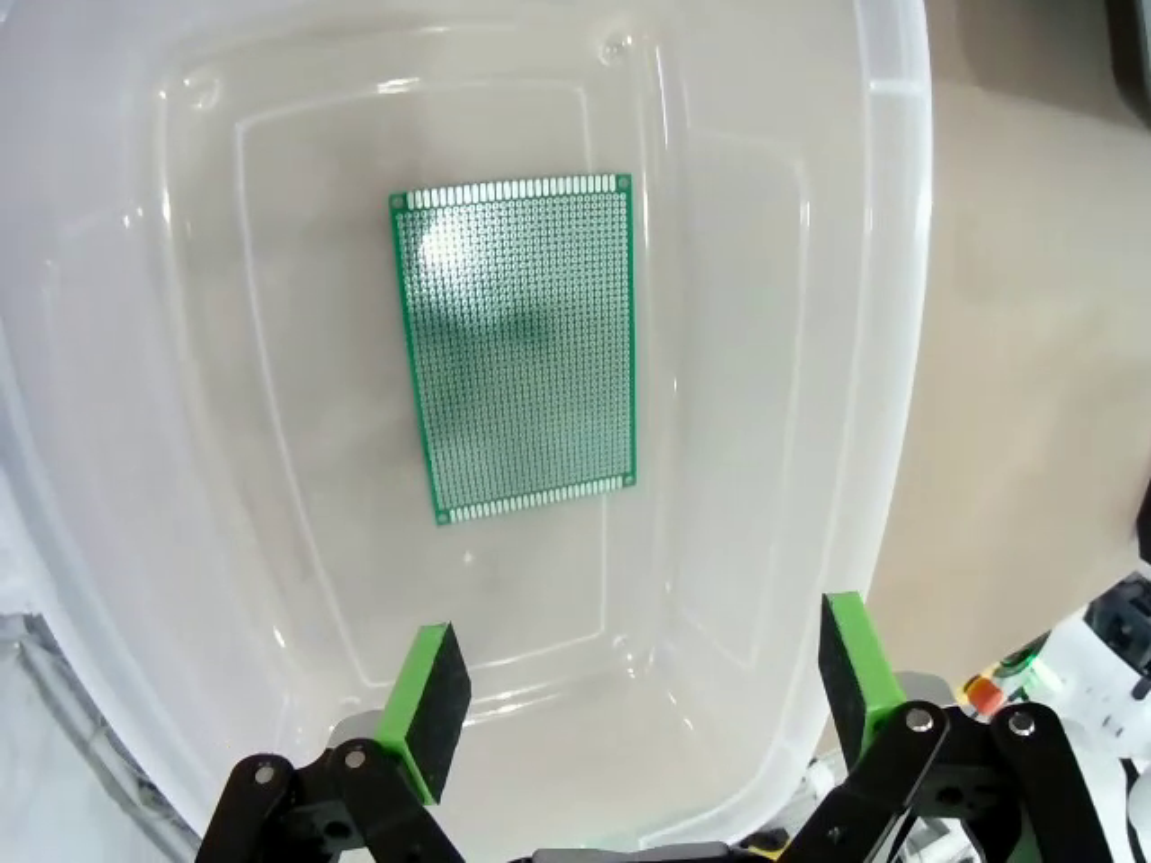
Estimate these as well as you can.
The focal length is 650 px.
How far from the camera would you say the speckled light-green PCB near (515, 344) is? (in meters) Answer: 0.226 meters
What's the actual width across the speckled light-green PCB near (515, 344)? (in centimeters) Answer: 8.3 centimeters
